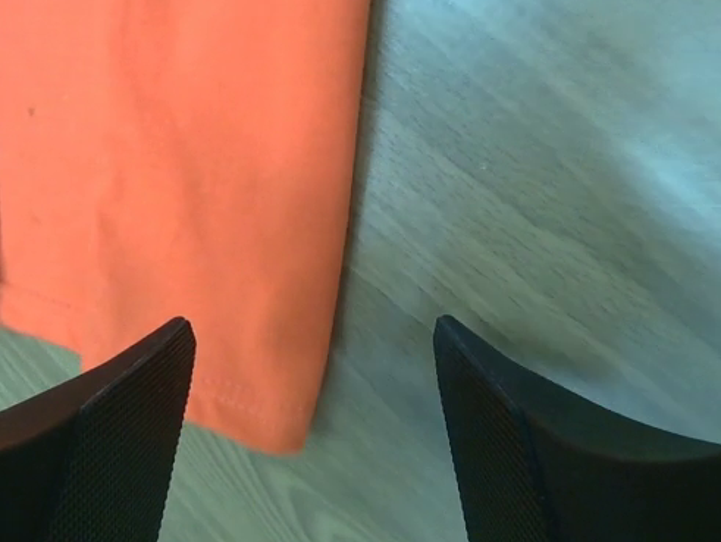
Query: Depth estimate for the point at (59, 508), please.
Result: 3.1 in.
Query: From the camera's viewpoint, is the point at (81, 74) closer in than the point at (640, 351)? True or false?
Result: False.
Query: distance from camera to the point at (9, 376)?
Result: 9.6 in.
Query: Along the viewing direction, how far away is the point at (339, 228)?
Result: 6.9 in.
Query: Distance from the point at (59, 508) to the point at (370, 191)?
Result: 4.6 in.
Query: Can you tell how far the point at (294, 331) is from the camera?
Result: 7.4 in.
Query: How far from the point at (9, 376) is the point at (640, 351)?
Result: 9.6 in.
